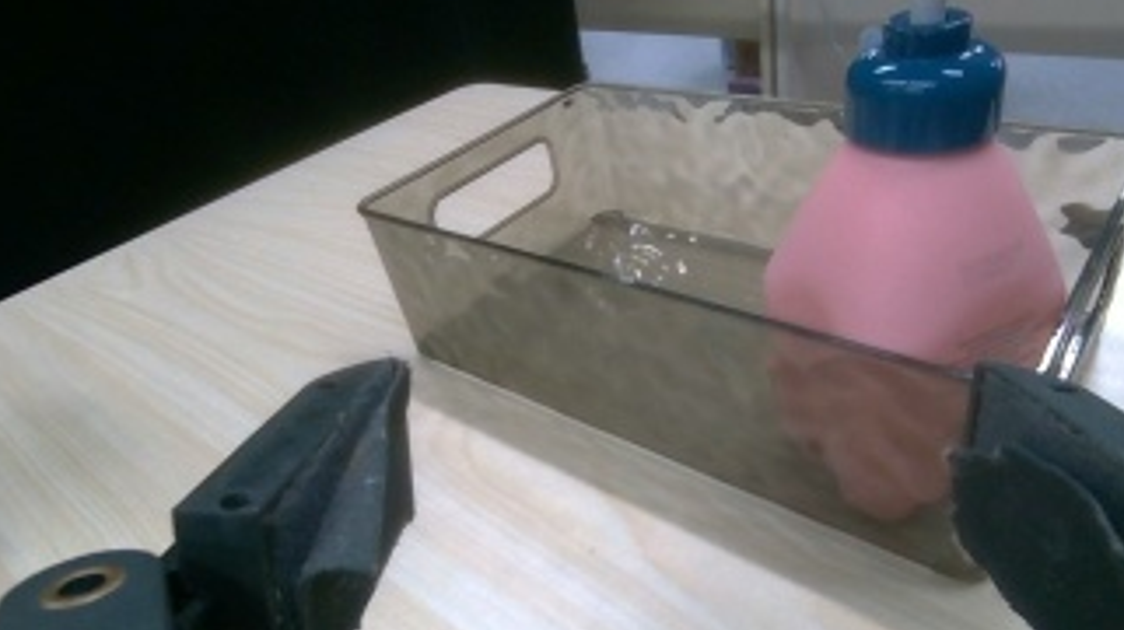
the blue cap at column 926, row 82 width (cm) ... 3.5
